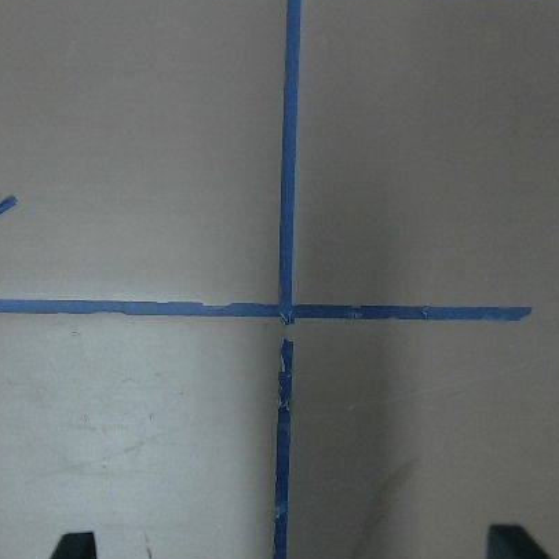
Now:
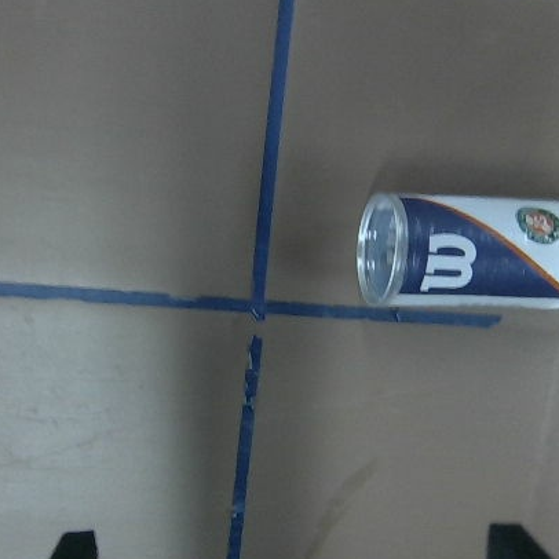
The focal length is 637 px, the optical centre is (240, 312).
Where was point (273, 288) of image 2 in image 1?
[299, 292]
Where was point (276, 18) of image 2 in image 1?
[285, 41]
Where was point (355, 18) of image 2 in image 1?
[361, 33]
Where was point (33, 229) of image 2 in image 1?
[76, 250]
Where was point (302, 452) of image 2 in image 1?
[340, 451]
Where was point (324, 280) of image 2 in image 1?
[349, 281]
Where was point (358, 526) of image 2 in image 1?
[402, 525]
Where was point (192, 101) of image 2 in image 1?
[212, 123]
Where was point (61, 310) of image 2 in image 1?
[104, 323]
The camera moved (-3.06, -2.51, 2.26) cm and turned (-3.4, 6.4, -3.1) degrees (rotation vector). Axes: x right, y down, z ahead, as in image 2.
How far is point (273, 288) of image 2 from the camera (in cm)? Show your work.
Same point in image 1: (299, 292)
Lens distortion: small
Without the rotation = (299, 292) rotated by (3.4, -6.4, 3.1) degrees = (230, 255)
Shift in x = 230 - 273 = -43 px
Pixels from centre = 230 - 240 = -10 px
Depth = (focal length * move right - pixels from centre * move ahead) / shift = (637 * (-3.06) - (-10) * 2.26) / (-43) = (-1949.22 - (-22.6)) / (-43) = -1926.62 / (-43) = 44.8 cm
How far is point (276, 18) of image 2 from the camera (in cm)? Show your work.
Same point in image 1: (285, 41)
Lens distortion: small
Without the rotation = (285, 41) rotated by (3.4, -6.4, 3.1) degrees = (230, -3)
Shift in x = 230 - 276 = -46 px
Pixels from centre = 230 - 240 = -10 px
Depth = (focal length * move right - pixels from centre * move ahead) / shift = (637 * (-3.06) - (-10) * 2.26) / (-46) = (-1949.22 - (-22.6)) / (-46) = -1926.62 / (-46) = 41.9 cm
